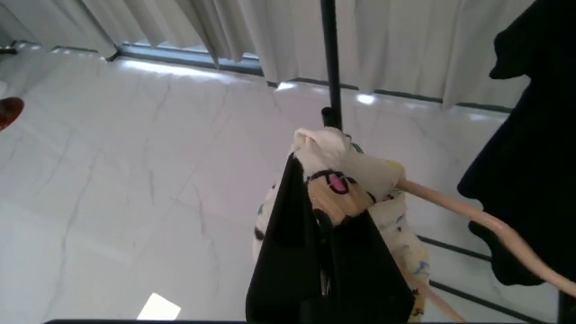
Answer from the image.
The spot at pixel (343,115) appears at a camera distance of 1.5 m.
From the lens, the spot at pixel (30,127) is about 2.0 m away.
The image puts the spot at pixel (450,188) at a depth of 1.2 m.
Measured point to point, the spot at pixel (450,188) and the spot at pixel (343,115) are 0.6 m apart.
